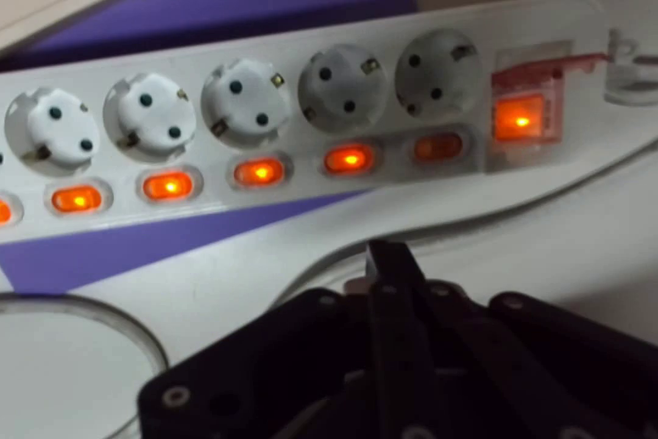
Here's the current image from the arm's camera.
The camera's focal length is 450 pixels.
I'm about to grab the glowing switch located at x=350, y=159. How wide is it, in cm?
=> Something like 1.4 centimetres.
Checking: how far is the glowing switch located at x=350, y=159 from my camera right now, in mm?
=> Looks like 205 millimetres.
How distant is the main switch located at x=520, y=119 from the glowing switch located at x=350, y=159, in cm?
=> Looks like 8.0 centimetres.
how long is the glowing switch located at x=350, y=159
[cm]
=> My estimate is 2.4 centimetres.
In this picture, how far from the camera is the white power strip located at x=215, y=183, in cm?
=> Approximately 20.6 centimetres.
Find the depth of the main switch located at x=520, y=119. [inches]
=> 8.1 inches or so.
